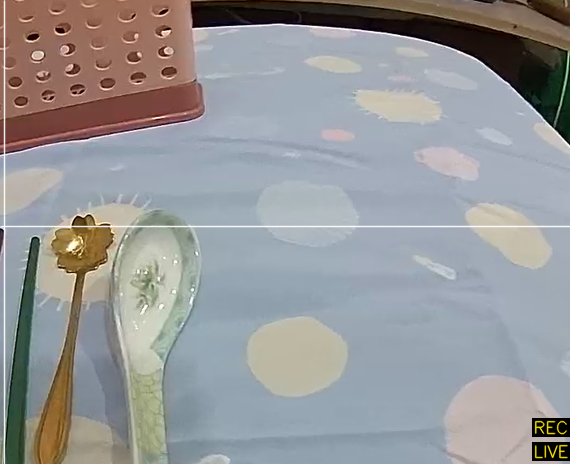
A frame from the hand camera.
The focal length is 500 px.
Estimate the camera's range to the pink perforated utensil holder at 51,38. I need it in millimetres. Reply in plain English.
Around 266 millimetres.

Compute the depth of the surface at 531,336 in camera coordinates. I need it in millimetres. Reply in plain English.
Maybe 189 millimetres.

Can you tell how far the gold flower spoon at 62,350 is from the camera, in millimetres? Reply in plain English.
I'd estimate 172 millimetres.

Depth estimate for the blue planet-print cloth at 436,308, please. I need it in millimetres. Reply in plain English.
The camera is 196 millimetres from the blue planet-print cloth at 436,308.

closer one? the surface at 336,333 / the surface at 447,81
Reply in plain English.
It's the surface at 336,333.

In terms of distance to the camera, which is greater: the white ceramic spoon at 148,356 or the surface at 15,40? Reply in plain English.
The surface at 15,40 sits farther back.

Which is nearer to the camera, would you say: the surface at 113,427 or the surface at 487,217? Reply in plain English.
The surface at 113,427, I think.

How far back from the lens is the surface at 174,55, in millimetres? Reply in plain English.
Close to 298 millimetres.

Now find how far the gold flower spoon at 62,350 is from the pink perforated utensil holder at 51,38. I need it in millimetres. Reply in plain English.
Best guess: 198 millimetres.

